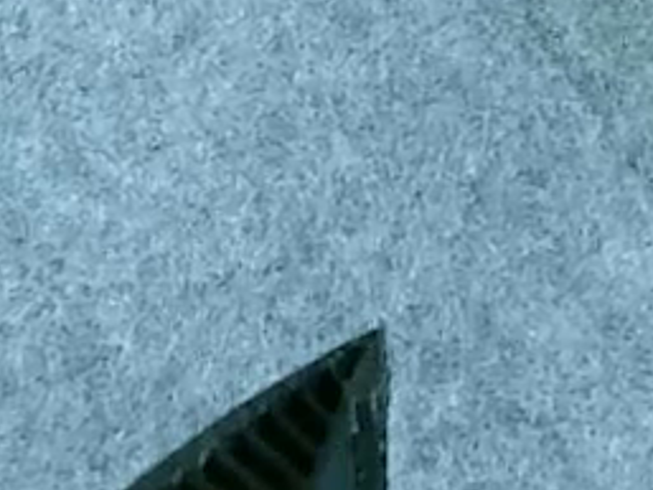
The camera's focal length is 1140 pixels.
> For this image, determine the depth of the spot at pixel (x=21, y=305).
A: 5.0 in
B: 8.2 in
B
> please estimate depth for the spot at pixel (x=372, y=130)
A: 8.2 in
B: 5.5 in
A
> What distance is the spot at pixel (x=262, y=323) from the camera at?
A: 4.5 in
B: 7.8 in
B
